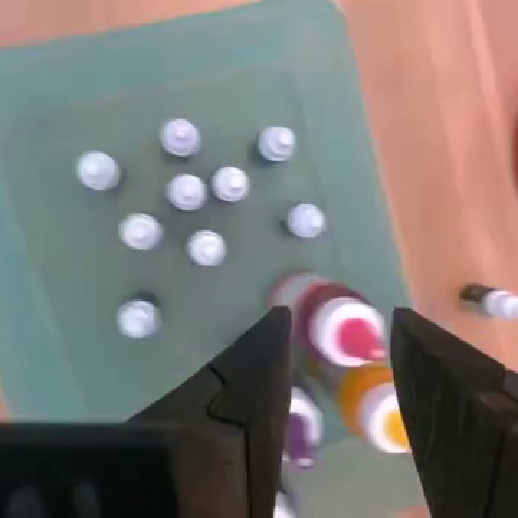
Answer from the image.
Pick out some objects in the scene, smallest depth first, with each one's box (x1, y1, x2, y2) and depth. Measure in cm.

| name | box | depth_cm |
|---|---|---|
| purple bottle | [283, 386, 324, 469] | 18.4 |
| orange bottle | [311, 361, 410, 453] | 20.7 |
| small white capped vial | [76, 151, 121, 191] | 21.5 |
| small white capped vial | [160, 119, 201, 158] | 22.1 |
| small white capped vial | [118, 213, 164, 250] | 22.2 |
| small white capped vial | [117, 299, 161, 340] | 22.4 |
| small white capped vial | [167, 174, 207, 212] | 22.5 |
| small white capped vial | [212, 167, 250, 203] | 22.9 |
| small white capped vial | [187, 230, 227, 266] | 23.1 |
| small white capped vial | [258, 127, 296, 163] | 23.3 |
| small white capped vial | [285, 203, 327, 239] | 24.3 |

